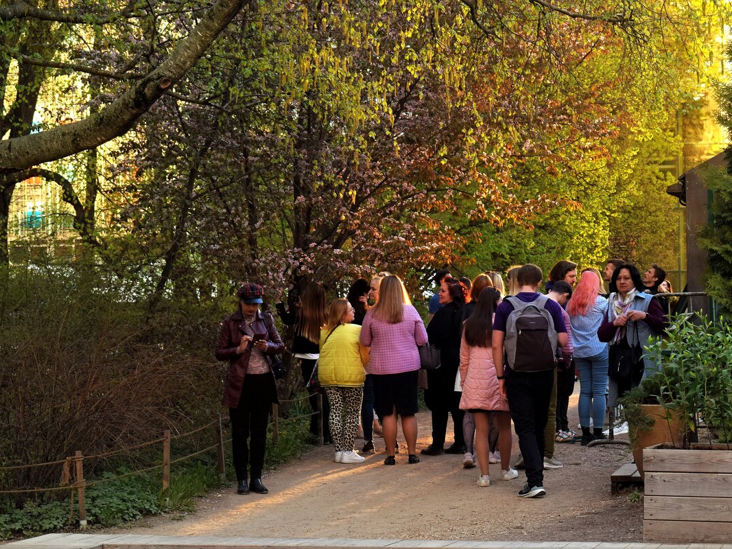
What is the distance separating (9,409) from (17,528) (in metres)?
1.33

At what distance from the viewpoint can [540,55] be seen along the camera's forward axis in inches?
616

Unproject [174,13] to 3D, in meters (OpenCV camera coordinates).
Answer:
(-2.24, -3.05, 13.73)

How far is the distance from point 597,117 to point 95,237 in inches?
487

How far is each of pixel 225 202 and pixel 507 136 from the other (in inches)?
178

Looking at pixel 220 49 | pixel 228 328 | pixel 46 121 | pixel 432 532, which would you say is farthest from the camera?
pixel 46 121

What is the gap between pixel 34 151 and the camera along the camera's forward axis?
10181mm

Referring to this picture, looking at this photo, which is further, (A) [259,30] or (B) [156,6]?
(B) [156,6]

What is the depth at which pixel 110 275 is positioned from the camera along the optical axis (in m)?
14.1

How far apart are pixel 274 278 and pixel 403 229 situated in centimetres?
351

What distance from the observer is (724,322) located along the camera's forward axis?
9.20 m

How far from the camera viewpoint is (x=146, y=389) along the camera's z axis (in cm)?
1091

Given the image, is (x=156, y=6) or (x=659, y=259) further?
(x=659, y=259)

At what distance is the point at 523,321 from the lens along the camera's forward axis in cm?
1039

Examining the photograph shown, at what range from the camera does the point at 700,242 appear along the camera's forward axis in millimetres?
9392

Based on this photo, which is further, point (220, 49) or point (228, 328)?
point (220, 49)

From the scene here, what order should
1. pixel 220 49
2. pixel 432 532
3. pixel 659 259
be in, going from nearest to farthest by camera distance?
1. pixel 432 532
2. pixel 220 49
3. pixel 659 259

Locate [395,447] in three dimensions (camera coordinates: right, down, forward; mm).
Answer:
(324, 1895, 12881)

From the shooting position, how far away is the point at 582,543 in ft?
23.0

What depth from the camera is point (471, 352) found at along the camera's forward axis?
447 inches

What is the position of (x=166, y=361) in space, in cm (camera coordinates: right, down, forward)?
(-217, 95, 1278)

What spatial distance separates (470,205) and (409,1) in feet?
41.5

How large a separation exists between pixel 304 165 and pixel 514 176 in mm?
12097
